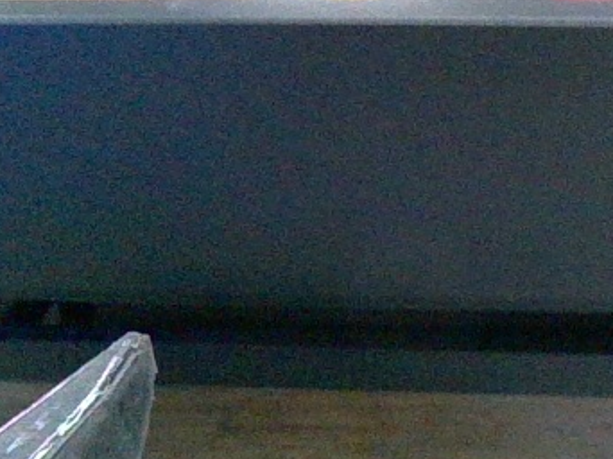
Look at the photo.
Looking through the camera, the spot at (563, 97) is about 225 millimeters away.
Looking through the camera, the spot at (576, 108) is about 226 millimeters away.
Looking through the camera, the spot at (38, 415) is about 84 millimeters away.
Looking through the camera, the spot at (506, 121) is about 232 millimeters away.
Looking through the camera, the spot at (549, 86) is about 223 millimeters away.
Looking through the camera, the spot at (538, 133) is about 233 millimeters away.
